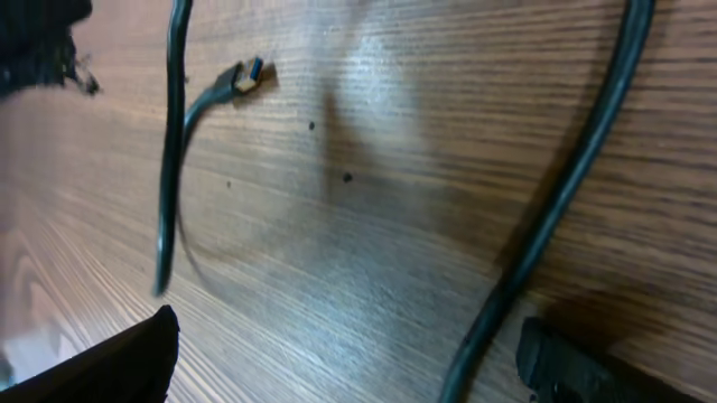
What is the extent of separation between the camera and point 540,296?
96 mm

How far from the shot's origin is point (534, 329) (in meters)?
0.092

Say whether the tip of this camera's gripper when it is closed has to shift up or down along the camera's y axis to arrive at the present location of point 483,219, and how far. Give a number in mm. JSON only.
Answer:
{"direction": "up", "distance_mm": 29}

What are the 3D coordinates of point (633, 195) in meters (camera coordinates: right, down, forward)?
(0.065, -0.001, 0.084)

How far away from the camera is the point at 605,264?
87 millimetres

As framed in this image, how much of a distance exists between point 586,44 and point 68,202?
42.6 centimetres

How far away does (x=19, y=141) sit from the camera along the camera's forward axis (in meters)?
0.472

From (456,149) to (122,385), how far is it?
101mm

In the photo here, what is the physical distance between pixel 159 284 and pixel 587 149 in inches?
9.54

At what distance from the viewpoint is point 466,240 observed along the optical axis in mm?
108

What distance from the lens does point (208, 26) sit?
0.190m

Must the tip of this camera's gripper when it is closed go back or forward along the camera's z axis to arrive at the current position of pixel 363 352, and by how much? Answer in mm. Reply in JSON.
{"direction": "forward", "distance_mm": 39}

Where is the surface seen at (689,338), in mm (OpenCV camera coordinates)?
(73, 30, 78)

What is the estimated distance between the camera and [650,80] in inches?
3.19

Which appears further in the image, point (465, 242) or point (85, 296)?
point (85, 296)

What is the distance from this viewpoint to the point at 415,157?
0.386 feet

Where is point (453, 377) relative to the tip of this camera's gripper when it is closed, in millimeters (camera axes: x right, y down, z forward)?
(30, 20, 17)

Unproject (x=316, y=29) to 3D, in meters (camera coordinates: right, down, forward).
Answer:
(-0.015, -0.067, 0.143)

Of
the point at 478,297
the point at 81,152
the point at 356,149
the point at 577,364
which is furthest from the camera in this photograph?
the point at 81,152

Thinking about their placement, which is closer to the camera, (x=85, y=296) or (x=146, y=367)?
(x=146, y=367)

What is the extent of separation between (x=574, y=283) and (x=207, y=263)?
0.564ft

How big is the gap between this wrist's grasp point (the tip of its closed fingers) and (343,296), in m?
0.044

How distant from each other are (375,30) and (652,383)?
11.9 cm

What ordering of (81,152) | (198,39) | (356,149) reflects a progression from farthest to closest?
(81,152)
(198,39)
(356,149)

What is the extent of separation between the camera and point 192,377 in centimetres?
21.2

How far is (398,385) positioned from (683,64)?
0.118 m
